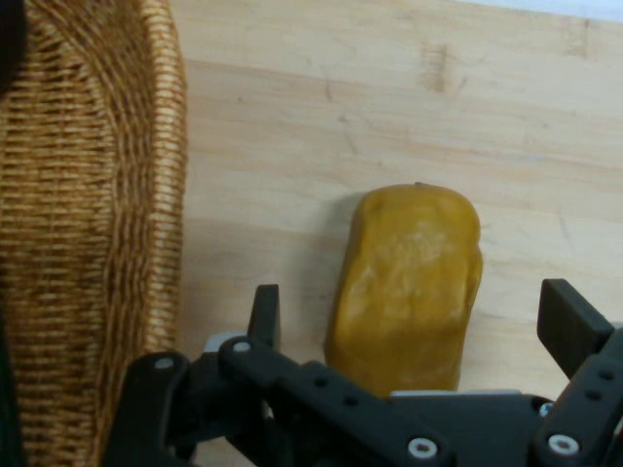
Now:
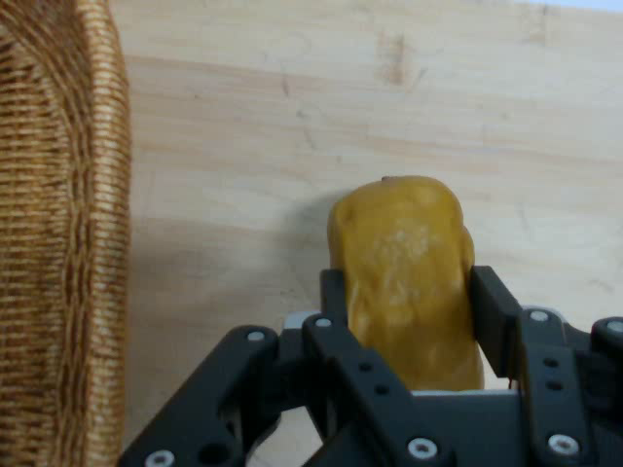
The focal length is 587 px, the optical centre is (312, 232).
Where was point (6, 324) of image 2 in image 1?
[46, 321]
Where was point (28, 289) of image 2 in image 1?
[69, 287]
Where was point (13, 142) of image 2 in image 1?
[58, 140]
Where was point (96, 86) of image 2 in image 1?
[159, 88]
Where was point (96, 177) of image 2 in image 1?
[156, 178]
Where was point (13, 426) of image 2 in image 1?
[50, 425]
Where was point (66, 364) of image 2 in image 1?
[106, 363]
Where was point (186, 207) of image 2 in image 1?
[227, 209]
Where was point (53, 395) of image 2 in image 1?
[91, 394]
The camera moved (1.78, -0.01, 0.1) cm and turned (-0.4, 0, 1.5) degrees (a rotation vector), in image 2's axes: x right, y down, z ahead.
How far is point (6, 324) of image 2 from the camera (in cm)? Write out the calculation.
Same point in image 1: (46, 321)
Lens distortion: small
With the camera's turn undone = (46, 321) rotated by (0.4, 0, -1.5) degrees = (49, 324)
Disparity in x = 49 - 6 = 43 px
Pixels from centre = 49 - 312 = -263 px
Depth = (focal length * move right - pixels from centre * move ahead) / disparity = (587 * 1.78 - (-263) * 0.1) / 43 = (1044.86 - (-26.3)) / 43 = 1071.16 / 43 = 24.9 cm
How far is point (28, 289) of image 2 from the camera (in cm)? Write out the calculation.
Same point in image 1: (69, 287)
Lens distortion: small
With the camera's turn undone = (69, 287) rotated by (0.4, 0, -1.5) degrees = (71, 289)
Disparity in x = 71 - 28 = 43 px
Pixels from centre = 71 - 312 = -241 px
Depth = (focal length * move right - pixels from centre * move ahead) / disparity = (587 * 1.78 - (-241) * 0.1) / 43 = (1044.86 - (-24.1)) / 43 = 1068.96 / 43 = 24.9 cm
